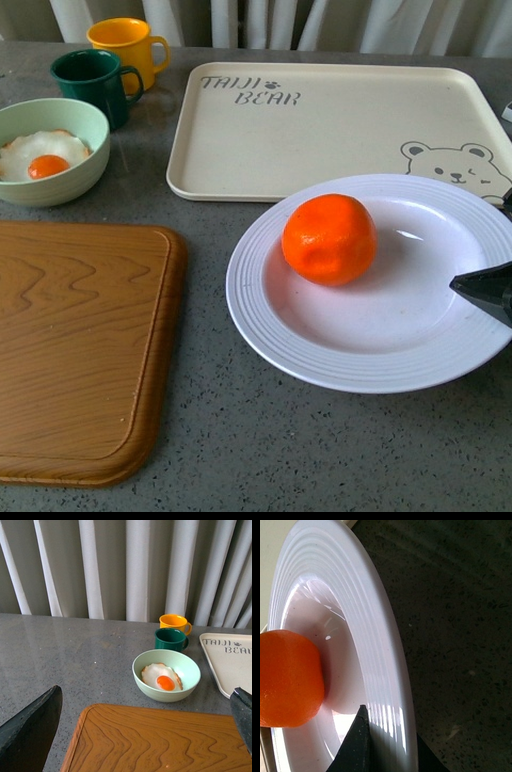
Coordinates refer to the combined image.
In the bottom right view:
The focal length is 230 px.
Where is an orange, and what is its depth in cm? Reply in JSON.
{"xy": [281, 678], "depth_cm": 14.1}
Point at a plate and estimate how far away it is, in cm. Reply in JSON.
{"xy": [367, 646], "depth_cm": 7.6}
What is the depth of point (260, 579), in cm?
27.9
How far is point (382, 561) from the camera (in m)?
0.149
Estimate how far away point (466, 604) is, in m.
0.116
